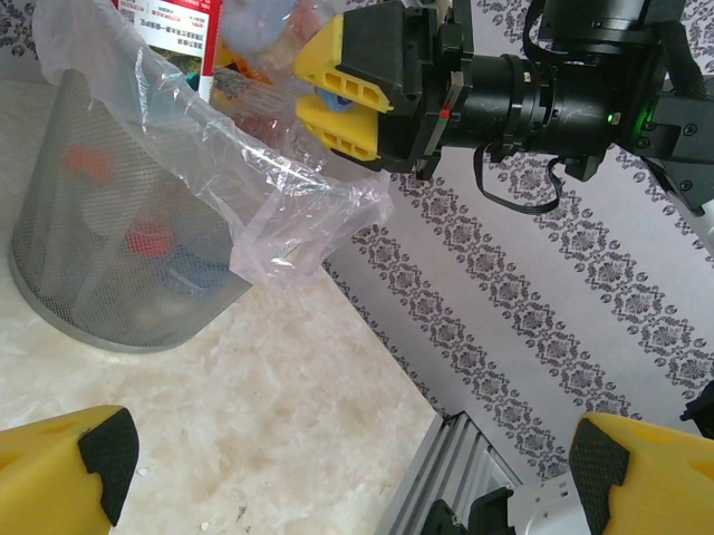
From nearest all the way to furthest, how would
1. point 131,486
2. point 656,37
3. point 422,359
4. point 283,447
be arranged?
point 656,37 < point 131,486 < point 283,447 < point 422,359

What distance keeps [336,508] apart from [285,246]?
327mm

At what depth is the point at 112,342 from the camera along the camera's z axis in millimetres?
412

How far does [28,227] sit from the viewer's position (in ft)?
1.15

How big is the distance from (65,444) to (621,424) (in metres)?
0.10

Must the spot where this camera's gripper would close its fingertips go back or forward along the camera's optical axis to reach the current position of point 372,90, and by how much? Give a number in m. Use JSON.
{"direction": "forward", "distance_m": 0.152}

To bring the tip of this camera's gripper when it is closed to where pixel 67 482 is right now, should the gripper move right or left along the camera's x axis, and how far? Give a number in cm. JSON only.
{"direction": "left", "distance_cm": 4.8}

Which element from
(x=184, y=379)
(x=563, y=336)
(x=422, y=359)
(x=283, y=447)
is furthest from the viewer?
(x=422, y=359)

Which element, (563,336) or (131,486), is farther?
(563,336)

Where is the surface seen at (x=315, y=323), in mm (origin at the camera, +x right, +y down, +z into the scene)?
(-51, 79, 657)

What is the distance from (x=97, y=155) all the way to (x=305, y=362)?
38.1 centimetres

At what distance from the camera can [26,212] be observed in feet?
1.14

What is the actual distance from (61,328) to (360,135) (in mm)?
322

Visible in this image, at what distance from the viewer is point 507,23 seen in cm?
62.0

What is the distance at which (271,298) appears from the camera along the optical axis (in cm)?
62.5

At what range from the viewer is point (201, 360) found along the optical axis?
1.585ft

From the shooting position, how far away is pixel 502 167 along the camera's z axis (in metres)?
0.67

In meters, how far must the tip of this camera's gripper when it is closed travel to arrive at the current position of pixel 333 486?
0.46

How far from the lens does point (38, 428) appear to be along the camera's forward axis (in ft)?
0.26

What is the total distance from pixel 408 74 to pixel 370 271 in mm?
587

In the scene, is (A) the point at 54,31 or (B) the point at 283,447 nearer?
(A) the point at 54,31

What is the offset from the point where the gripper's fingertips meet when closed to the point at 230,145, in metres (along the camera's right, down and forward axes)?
(-0.069, -0.107, 0.158)

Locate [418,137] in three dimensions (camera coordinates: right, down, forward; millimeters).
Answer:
(42, -80, 263)

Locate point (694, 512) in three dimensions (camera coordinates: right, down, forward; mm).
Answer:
(50, 35, 63)

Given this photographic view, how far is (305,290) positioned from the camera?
689 millimetres

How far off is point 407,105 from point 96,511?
0.737 feet

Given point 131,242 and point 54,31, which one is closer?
point 54,31
